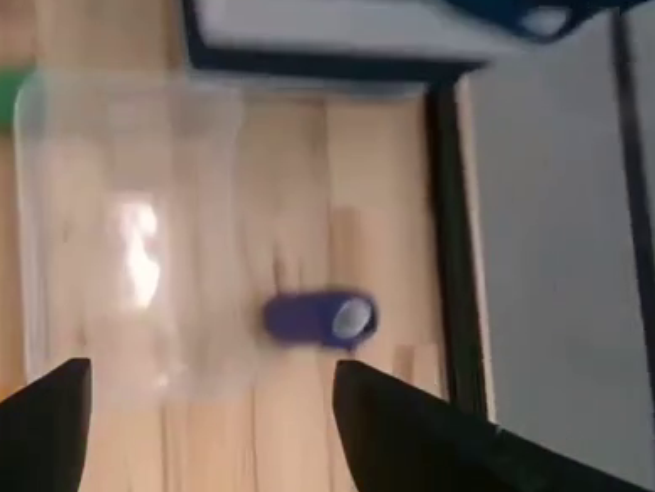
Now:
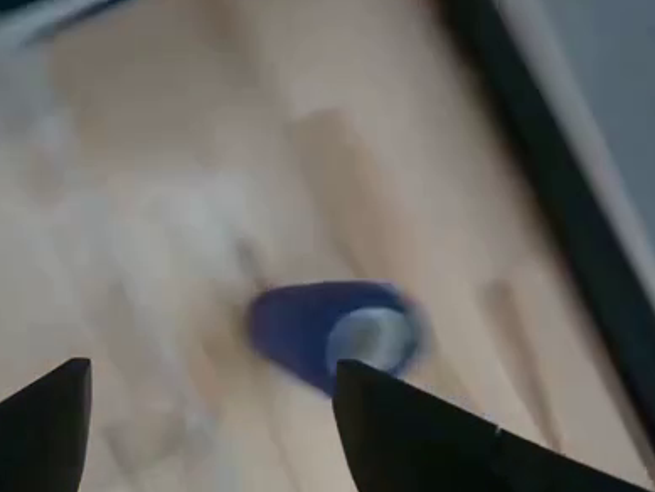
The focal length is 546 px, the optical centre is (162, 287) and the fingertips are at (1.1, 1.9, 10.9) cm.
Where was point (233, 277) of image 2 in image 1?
[267, 282]
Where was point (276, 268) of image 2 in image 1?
[292, 285]
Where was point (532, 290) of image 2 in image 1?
[424, 361]
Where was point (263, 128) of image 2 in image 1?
[314, 204]
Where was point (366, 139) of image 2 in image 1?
[366, 233]
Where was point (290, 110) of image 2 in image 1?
[332, 200]
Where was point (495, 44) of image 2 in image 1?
[450, 208]
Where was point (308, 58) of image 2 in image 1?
[352, 175]
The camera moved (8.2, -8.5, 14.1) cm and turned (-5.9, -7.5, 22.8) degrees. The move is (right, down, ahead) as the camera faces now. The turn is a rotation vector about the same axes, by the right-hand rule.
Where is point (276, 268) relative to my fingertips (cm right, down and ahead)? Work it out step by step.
In image 1: (292, 285)
Lens distortion: small
Corrected for the turn = (292, 285) rotated by (5.9, 7.5, -22.8) degrees = (347, 161)
Shift in y = 161 - 268 = -107 px
Pixels from centre = 161 - 287 = -126 px
Depth = (focal length * move down - pixels from centre * move ahead) / shift = (546 * (-8.5) - (-126) * 14.1) / (-107) = (-4641 - (-1776.6)) / (-107) = -2864.4 / (-107) = 26.8 cm
Right of the camera = (x - centre x) * depth / focal length = (276 - 162) * 26.8 / 546 = 5.6 cm
Down from the camera = (y - centre y) * depth / focal length = (268 - 287) * 26.8 / 546 = -0.9 cm
Offset = (right, down, depth) - fingertips = (5.6, -0.9, 26.8) - (1.1, 1.9, 10.9) = (4.5, -2.8, 15.9) cm
Would closing now pinch that exact spot? no
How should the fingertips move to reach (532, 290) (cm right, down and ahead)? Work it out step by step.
In image 1: (424, 361)
Lens distortion: small
Corrected for the turn = (424, 361) rotated by (5.9, 7.5, -22.8) degrees = (515, 179)
Shift in y = 179 - 290 = -111 px
Pixels from centre = 179 - 287 = -108 px
Depth = (focal length * move down - pixels from centre * move ahead) / shift = (546 * (-8.5) - (-108) * 14.1) / (-111) = (-4641 - (-1522.8)) / (-111) = -3118.2 / (-111) = 28.1 cm
Right of the camera: about 19.3 cm
Down from the camera: about 0.2 cm
Offset = (right, down, depth) - fingertips = (19.3, 0.2, 28.1) - (1.1, 1.9, 10.9) = (18.2, -1.7, 17.2) cm
Would closing now pinch that exact spot? no
